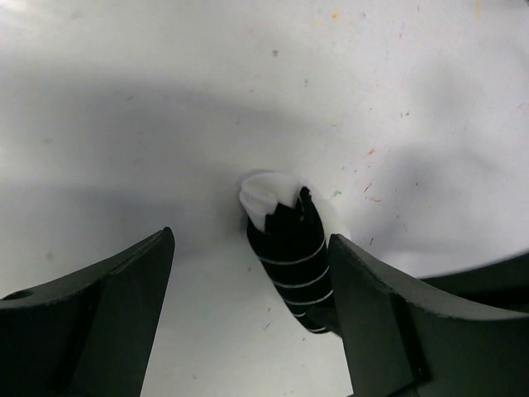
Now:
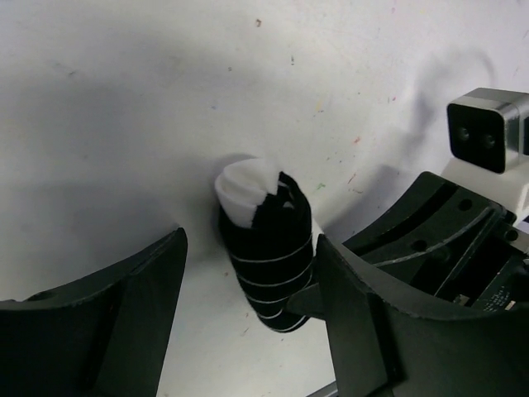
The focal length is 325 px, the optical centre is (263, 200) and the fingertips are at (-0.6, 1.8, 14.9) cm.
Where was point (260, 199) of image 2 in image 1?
[271, 208]
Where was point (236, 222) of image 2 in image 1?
[257, 227]
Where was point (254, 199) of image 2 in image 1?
[266, 208]
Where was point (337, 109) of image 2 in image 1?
[350, 124]
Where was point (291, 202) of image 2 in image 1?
[302, 213]
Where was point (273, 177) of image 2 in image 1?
[286, 188]
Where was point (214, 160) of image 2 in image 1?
[239, 170]
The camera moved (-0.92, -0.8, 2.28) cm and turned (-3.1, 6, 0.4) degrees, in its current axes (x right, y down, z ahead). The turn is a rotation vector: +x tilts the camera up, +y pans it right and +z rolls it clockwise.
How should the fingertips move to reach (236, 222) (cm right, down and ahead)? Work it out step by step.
In image 1: (257, 227)
Lens distortion: small
Corrected for the turn = (257, 227) rotated by (3.1, -6, -0.4) degrees = (223, 210)
Shift in x = 223 - 236 = -13 px
Pixels from centre = 223 - 263 = -40 px
Depth = (focal length * move right - pixels from centre * move ahead) / shift = (325 * (-0.92) - (-40) * 2.28) / (-13) = (-299 - (-91.2)) / (-13) = -207.8 / (-13) = 16.0 cm
Right of the camera = (x - centre x) * depth / focal length = (236 - 263) * 16.0 / 325 = -1.3 cm
Down from the camera = (y - centre y) * depth / focal length = (222 - 200) * 16.0 / 325 = 1.1 cm
From the fingertips = (right, down, depth) - fingertips = (-1.3, 1.1, 16.0) - (-0.6, 1.8, 14.9) = (-0.7, -0.7, 1.1) cm
Is that point where the fingertips would close? maybe
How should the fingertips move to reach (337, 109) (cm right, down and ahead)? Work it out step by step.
In image 1: (350, 124)
Lens distortion: small
Corrected for the turn = (350, 124) rotated by (3.1, -6, -0.4) degrees = (315, 107)
Shift in x = 315 - 337 = -22 px
Pixels from centre = 315 - 263 = 52 px
Depth = (focal length * move right - pixels from centre * move ahead) / shift = (325 * (-0.92) - 52 * 2.28) / (-22) = (-299 - 118.56) / (-22) = -417.56 / (-22) = 19.0 cm
Right of the camera = (x - centre x) * depth / focal length = (337 - 263) * 19.0 / 325 = 4.3 cm
Down from the camera = (y - centre y) * depth / focal length = (109 - 200) * 19.0 / 325 = -5.3 cm
From the fingertips = (right, down, depth) - fingertips = (4.3, -5.3, 19.0) - (-0.6, 1.8, 14.9) = (4.9, -7.1, 4.1) cm
Is that point where the fingertips would close? no
